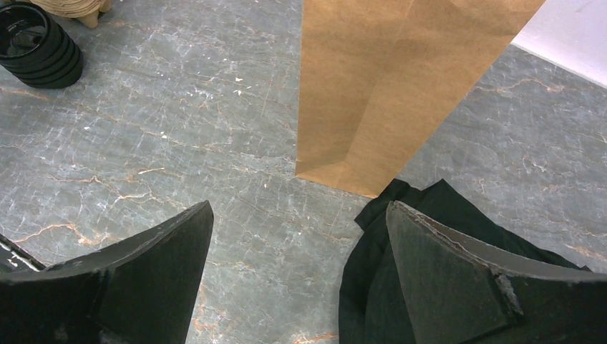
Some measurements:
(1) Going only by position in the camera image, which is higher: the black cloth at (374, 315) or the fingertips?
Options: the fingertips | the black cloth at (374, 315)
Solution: the fingertips
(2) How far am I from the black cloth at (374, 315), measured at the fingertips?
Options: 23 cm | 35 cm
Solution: 23 cm
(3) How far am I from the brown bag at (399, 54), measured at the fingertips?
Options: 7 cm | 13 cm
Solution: 13 cm
